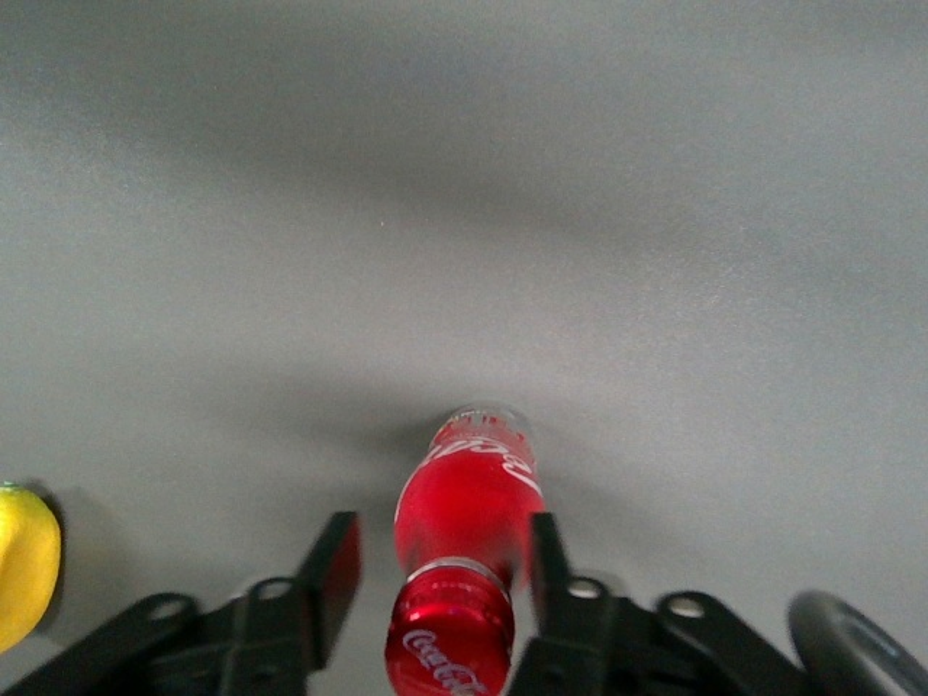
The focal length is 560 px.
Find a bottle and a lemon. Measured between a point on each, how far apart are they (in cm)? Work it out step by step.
Bottle: at (471, 496), depth ≈ 15.1 cm
Lemon: at (31, 532), depth ≈ 27.8 cm
Offset across the image ≈ 22.7 cm
Depth offset = 27.8 - 15.1 = 12.7 cm
Straight-line distance = √(offset across the image² + depth offset²) = √(22.7² + 12.7²) = 26.0 cm
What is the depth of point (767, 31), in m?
0.275
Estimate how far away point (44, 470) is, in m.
0.300
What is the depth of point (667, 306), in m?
0.284
